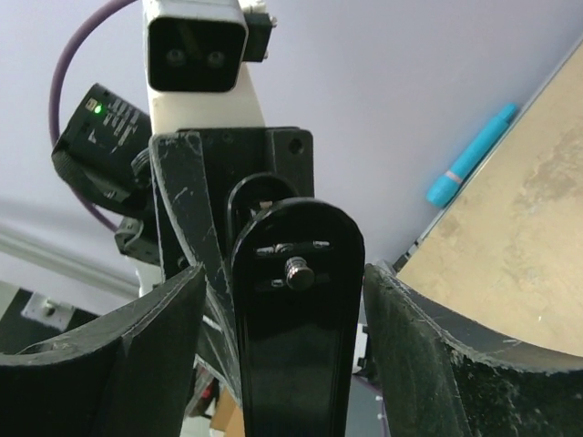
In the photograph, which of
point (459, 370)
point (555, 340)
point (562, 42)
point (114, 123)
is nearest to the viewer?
point (459, 370)

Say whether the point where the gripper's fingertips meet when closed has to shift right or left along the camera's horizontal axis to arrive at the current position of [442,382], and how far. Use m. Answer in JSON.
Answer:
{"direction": "right", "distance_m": 0.032}

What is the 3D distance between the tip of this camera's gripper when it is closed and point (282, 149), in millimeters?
75

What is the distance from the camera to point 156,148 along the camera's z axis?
0.559 ft

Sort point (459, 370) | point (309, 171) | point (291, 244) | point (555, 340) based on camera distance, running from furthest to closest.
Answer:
point (555, 340) > point (309, 171) > point (291, 244) > point (459, 370)

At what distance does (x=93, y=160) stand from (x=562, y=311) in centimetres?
55.5

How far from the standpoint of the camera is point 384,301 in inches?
4.45

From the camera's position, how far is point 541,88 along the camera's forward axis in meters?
0.73

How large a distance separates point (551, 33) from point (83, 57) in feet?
2.63

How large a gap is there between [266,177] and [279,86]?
1.827ft

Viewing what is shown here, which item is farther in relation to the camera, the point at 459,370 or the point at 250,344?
the point at 250,344

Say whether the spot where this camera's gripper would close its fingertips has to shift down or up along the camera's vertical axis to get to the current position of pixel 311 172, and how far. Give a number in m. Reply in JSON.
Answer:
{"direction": "up", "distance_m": 0.051}

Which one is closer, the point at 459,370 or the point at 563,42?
the point at 459,370

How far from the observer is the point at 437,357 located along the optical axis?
0.245 ft

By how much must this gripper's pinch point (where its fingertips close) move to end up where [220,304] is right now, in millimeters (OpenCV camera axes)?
(-25, 7, 14)

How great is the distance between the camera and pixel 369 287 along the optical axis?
134mm

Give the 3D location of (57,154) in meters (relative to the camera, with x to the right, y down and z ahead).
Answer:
(-0.140, -0.038, 0.233)

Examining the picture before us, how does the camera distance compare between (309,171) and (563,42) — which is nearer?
(309,171)

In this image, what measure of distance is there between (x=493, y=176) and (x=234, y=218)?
0.67m

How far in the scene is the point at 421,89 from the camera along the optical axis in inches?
28.58

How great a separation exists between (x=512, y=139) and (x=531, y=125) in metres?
0.04

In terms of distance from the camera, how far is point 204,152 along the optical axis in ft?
0.61

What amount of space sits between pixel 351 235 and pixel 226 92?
12.3cm

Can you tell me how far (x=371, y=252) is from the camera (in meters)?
0.87

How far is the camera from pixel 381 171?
0.79 m

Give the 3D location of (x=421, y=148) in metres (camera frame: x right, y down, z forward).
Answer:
(0.253, -0.136, 0.777)

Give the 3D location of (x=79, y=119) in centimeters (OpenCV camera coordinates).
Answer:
(-12.2, -5.7, 22.5)
